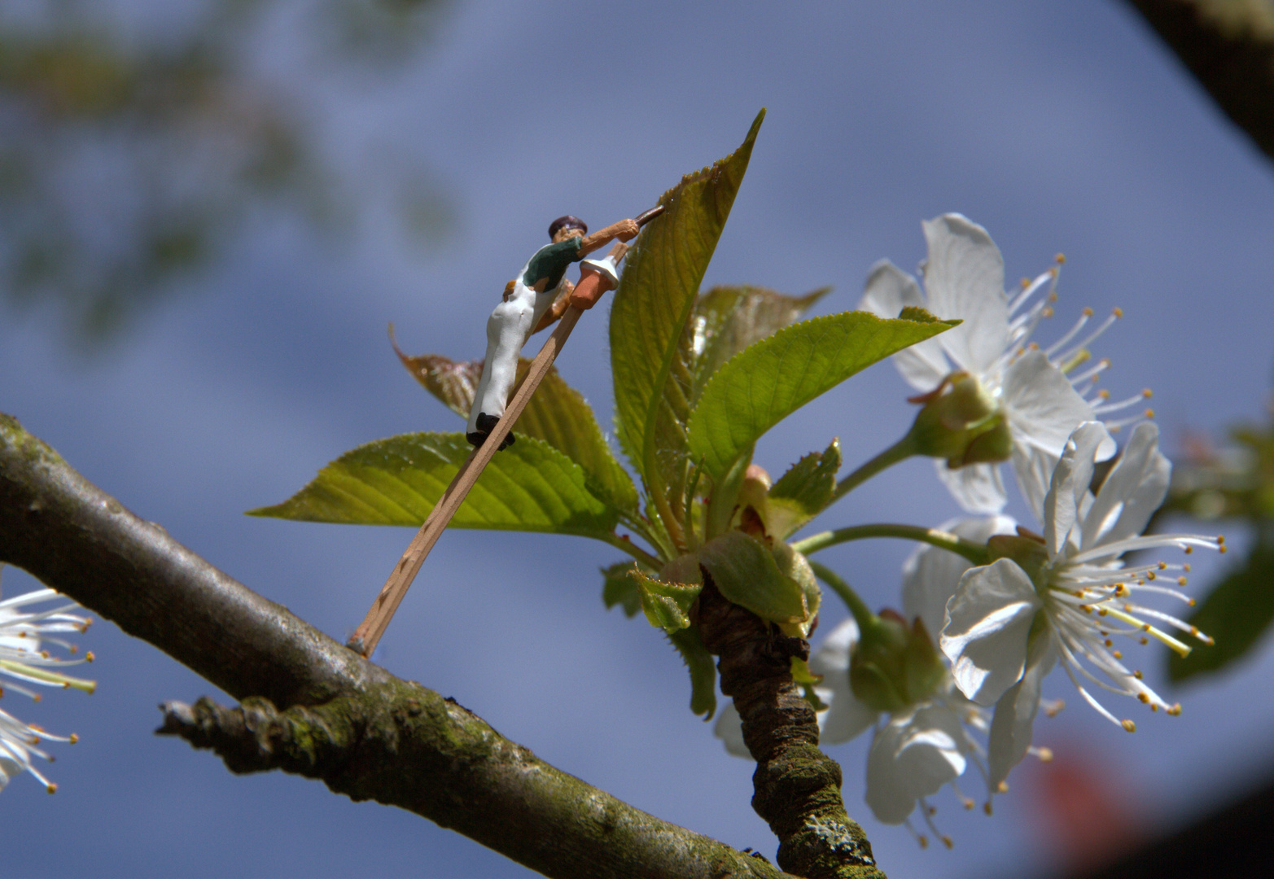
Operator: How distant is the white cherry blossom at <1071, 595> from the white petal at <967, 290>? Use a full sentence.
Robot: A string stretched from the white petal at <967, 290> to the white cherry blossom at <1071, 595> would measure 3 centimetres.
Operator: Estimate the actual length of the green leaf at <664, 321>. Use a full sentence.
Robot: The actual length of the green leaf at <664, 321> is close to 3 centimetres.
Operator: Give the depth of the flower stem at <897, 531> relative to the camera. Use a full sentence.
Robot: Along the camera's viewing axis, the flower stem at <897, 531> is 11 centimetres out.
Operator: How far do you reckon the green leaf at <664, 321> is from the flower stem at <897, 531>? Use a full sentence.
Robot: The real-world distance between the green leaf at <664, 321> and the flower stem at <897, 531> is approximately 3 centimetres.
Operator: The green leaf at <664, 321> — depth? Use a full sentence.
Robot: In camera coordinates, the green leaf at <664, 321> has a depth of 10 centimetres.
